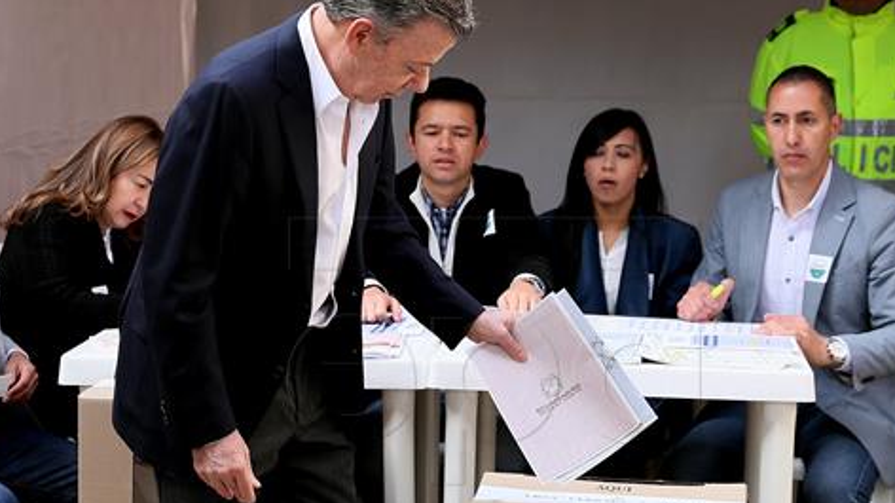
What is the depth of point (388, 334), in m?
3.707
